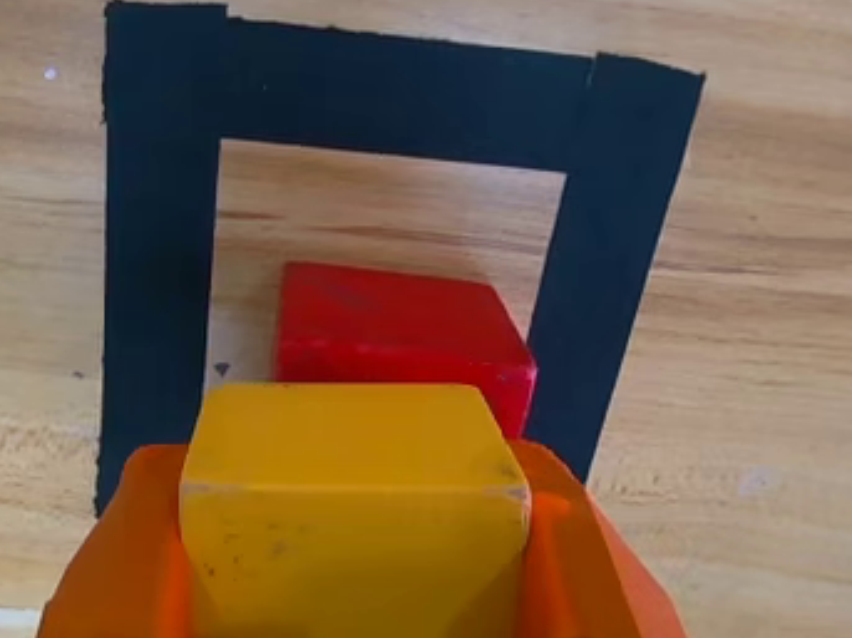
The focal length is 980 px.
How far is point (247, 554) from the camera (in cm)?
12.0
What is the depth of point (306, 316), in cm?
15.8
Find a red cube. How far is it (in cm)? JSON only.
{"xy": [356, 323], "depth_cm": 15.7}
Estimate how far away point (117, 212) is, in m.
0.177
